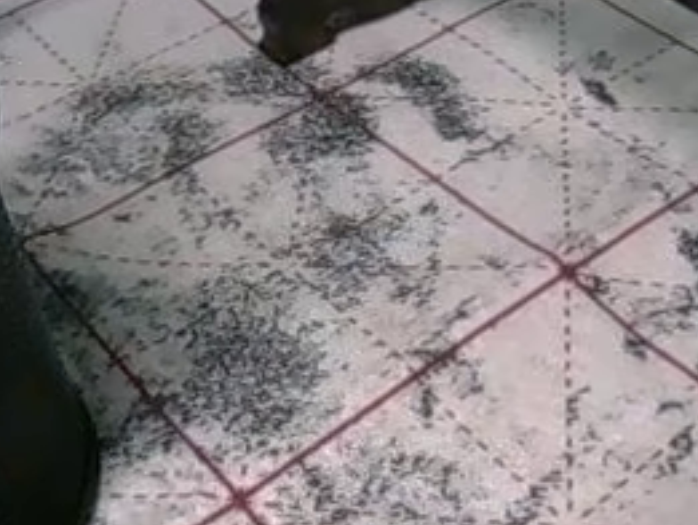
the surface at column 578, row 207 range from camera:
0.279 m
measured depth of the surface at column 439, row 295:
0.259 m
the surface at column 624, row 9 distance from viewpoint:
0.341 m
distance the surface at column 624, row 9 to the surface at column 108, row 459:
0.216 m
